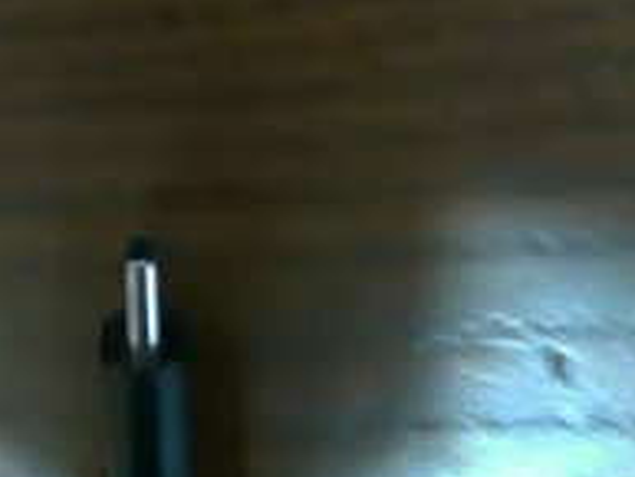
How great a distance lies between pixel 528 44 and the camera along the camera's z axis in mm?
76

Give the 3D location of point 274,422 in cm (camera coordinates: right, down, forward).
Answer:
(-0.4, 1.5, 8.9)

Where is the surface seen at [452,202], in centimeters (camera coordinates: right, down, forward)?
(0.9, -0.3, 8.1)

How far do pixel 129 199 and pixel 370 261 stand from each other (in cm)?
1.9

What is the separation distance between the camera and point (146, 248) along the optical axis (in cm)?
8.2

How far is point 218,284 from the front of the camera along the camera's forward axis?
8.4 centimetres

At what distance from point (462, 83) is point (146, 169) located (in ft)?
0.077

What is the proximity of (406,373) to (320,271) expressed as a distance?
0.011 m

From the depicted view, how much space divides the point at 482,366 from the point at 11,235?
0.038 metres

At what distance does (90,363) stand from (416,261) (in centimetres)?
2.8

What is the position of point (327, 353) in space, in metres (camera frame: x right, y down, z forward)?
(0.000, 0.009, 0.087)

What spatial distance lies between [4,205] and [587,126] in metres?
0.043

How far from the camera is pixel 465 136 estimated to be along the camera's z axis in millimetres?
79

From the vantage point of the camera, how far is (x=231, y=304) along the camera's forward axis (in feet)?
0.278

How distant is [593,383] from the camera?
8.7cm

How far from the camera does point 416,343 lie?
8.6cm

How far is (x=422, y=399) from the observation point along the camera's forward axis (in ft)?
0.289

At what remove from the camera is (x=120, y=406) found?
8.3cm
